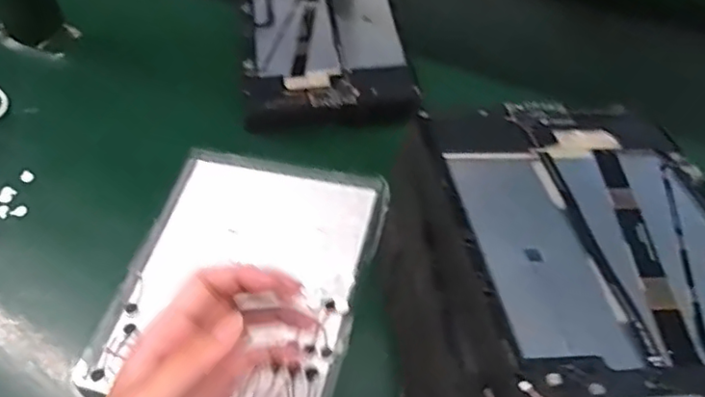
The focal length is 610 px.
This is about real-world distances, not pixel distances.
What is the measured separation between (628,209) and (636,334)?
0.272 ft

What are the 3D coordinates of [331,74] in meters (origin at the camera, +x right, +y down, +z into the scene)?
(-0.019, -0.108, 0.536)

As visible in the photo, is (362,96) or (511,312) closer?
(511,312)

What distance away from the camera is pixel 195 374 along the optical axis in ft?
0.865

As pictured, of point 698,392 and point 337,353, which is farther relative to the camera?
point 337,353

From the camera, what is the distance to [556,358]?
0.246m

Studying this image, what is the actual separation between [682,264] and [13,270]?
0.494 meters

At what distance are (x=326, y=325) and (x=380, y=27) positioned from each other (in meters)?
0.300

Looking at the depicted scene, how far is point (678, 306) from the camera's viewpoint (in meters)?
0.279

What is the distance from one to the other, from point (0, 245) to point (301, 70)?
0.299m

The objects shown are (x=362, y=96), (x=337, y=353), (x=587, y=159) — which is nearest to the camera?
(x=587, y=159)

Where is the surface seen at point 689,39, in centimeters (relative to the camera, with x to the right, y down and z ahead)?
(36.1, -17.0, 69.3)

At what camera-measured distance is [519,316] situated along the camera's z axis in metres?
0.259

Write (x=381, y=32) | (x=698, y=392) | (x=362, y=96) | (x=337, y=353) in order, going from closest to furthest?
1. (x=698, y=392)
2. (x=337, y=353)
3. (x=362, y=96)
4. (x=381, y=32)

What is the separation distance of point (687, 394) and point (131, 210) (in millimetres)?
471

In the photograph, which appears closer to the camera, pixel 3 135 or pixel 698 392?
pixel 698 392

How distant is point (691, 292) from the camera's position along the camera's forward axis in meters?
0.287

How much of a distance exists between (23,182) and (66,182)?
0.035 metres

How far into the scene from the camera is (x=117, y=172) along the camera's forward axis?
55.1 cm

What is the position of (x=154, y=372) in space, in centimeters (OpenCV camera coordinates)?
(-8.9, 7.8, 26.3)

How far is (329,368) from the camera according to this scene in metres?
0.390

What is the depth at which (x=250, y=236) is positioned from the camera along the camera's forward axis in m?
0.453

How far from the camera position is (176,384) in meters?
0.257
